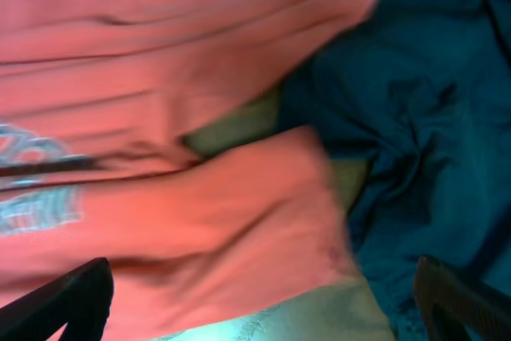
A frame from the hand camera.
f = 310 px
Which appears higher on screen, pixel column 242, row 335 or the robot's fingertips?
The robot's fingertips.
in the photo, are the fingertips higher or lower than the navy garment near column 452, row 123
Lower.
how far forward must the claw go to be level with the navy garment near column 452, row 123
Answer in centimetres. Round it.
19 centimetres.
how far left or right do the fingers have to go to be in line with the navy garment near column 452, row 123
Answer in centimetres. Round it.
Right by 17 centimetres.
